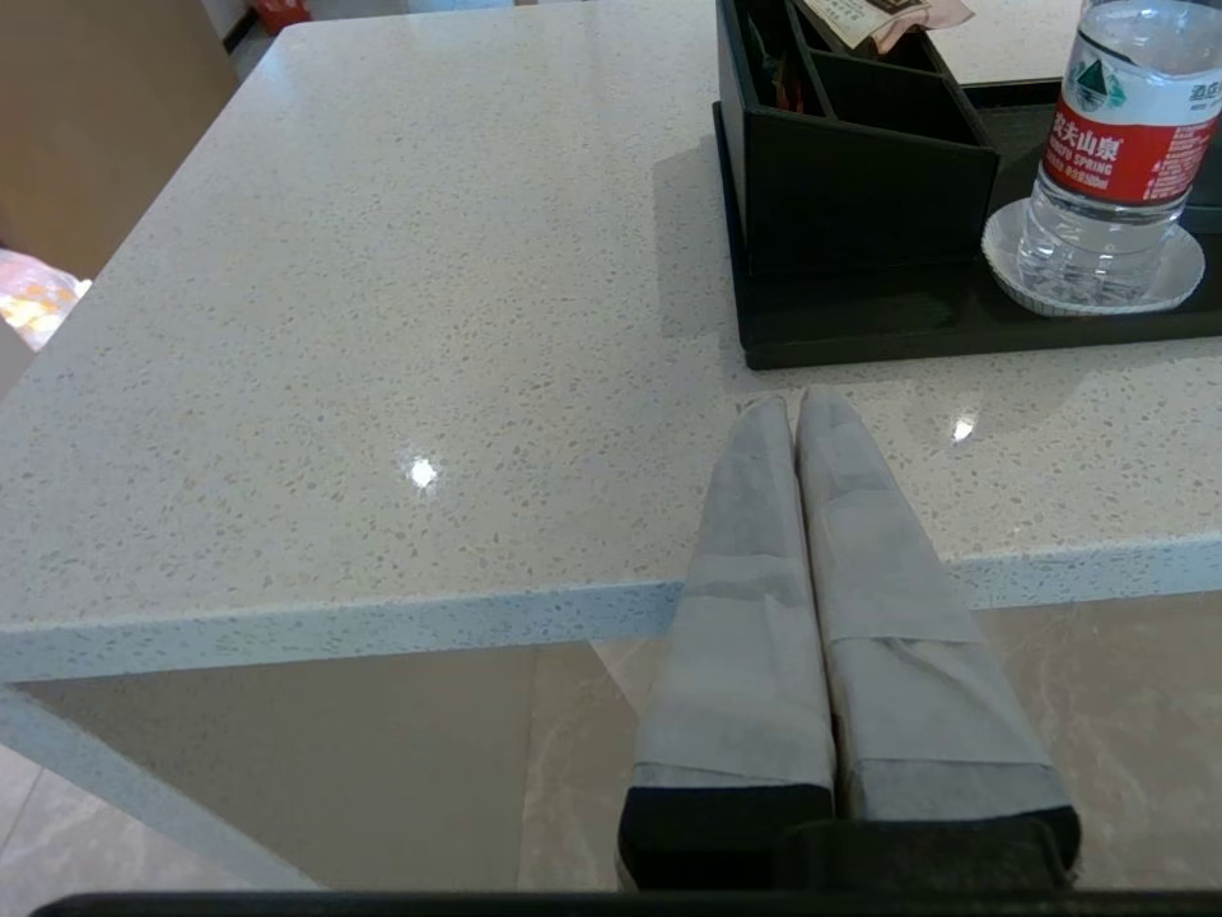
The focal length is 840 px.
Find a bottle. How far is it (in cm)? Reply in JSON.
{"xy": [1158, 49], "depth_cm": 30.7}
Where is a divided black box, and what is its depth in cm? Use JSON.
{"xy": [864, 170], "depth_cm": 38.2}
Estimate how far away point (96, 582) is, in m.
0.331
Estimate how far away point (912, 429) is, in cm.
35.7
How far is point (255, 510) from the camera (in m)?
0.351
